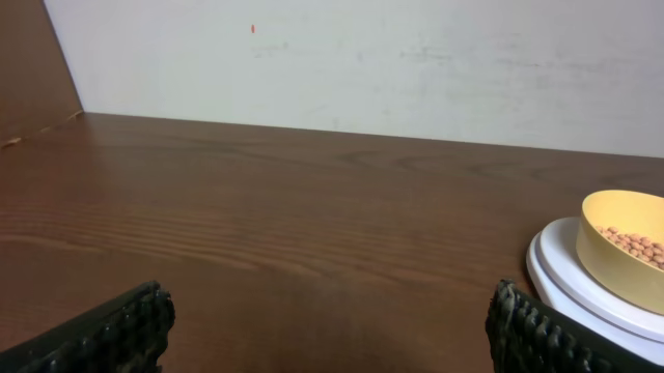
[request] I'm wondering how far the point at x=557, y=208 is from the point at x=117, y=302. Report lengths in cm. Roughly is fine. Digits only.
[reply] 48
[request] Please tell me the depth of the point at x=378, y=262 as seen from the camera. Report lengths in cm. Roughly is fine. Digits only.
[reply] 33
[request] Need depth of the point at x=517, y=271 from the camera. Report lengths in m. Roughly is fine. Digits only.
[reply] 0.33
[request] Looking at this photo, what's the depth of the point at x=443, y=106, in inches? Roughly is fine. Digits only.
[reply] 23
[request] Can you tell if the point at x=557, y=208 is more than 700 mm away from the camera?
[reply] No
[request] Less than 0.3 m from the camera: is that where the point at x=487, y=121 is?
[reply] No
